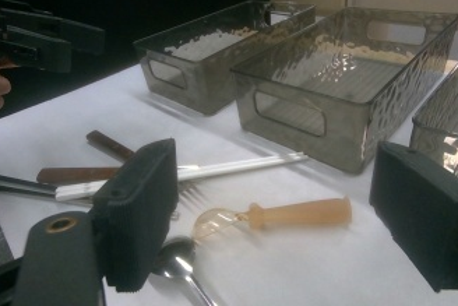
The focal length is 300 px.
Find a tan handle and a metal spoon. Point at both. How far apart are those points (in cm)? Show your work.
Tan handle: pixel (324, 211), depth ≈ 23.3 cm
Metal spoon: pixel (176, 255), depth ≈ 22.1 cm
Difference in the image plane ≈ 11.5 cm
Depth difference = 23.3 − 22.1 = 1.2 cm
Straight-line distance = √(difference in the image plane² + depth difference²) = √(11.5² + 1.2²) = 11.6 cm
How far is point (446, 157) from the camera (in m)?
0.202
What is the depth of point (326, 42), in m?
0.448
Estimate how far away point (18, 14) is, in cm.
26.8
